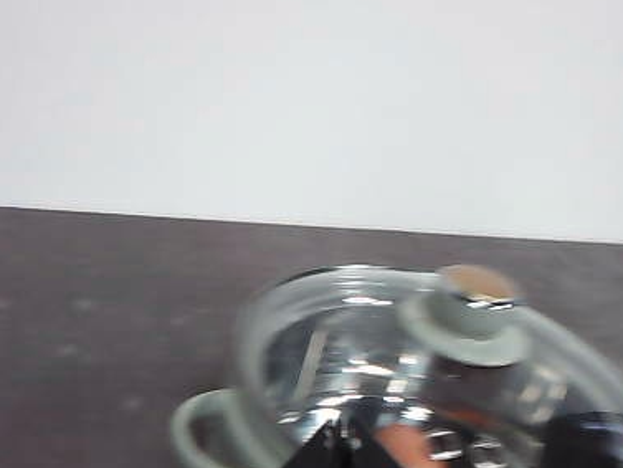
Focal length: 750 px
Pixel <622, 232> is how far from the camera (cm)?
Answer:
About 109.3 cm
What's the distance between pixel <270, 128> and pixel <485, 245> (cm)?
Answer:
About 33.2 cm
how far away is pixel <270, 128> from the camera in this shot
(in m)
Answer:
About 0.856 m
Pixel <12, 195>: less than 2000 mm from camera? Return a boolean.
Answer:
True
